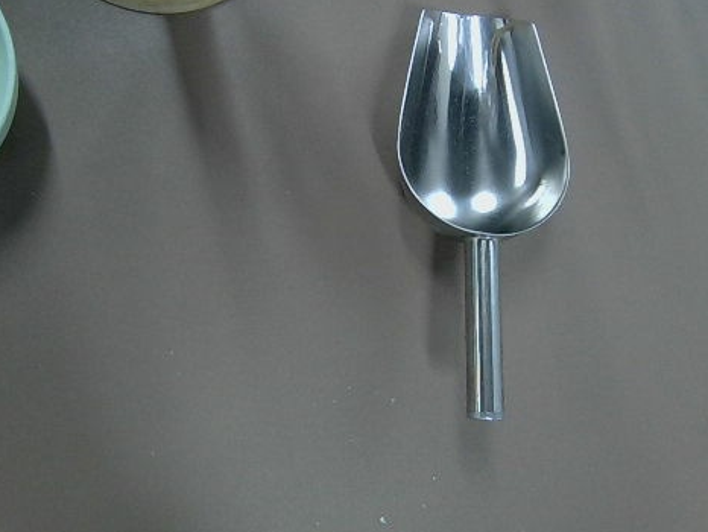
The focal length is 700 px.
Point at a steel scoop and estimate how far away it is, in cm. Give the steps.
Location: (485, 133)
Edges: (483, 15), (483, 420)
Size in the image = 420 − 15 = 405 px
Real size ≈ 23.4 cm
Distance = focal length × real size ÷ size in the image = 700 × 23.4 ÷ 405 = 40.4 cm
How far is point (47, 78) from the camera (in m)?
0.392
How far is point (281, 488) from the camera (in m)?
0.387
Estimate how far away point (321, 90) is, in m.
0.413
